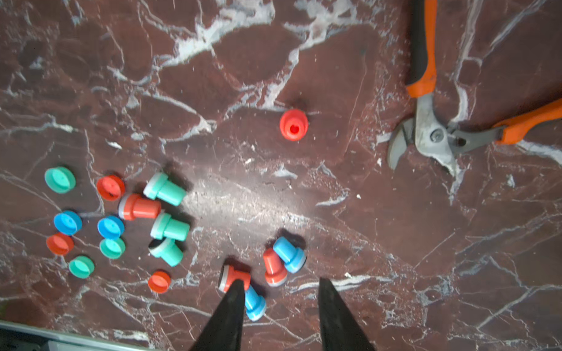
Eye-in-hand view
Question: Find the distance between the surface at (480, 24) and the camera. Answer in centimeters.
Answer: 17.1 centimeters or so.

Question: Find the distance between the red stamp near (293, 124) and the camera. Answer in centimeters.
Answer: 17.2 centimeters or so.

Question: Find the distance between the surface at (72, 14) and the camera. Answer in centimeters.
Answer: 18.1 centimeters or so.

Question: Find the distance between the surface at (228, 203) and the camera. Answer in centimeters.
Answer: 23.6 centimeters or so.

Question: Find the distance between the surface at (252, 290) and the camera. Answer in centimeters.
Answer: 26.2 centimeters or so.

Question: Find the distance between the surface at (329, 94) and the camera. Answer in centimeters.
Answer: 19.4 centimeters or so.

